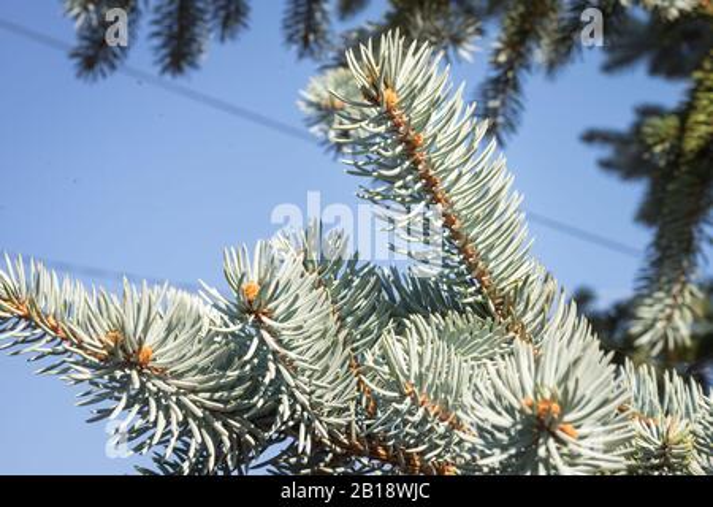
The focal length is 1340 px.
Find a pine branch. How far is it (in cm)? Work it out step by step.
Location: (436, 175)
Endpoints: (369, 45), (528, 339)
Size in the image = √((528 − 369)² + (339 − 45)²) = 334 px
True size ≈ 13.0 cm
Distance from the camera = focal length × true size ÷ size in the image = 1340 × 13.0 ÷ 334 = 52.2 cm
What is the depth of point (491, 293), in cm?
53.9
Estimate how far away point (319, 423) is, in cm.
49.2
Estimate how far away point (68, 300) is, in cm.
48.7
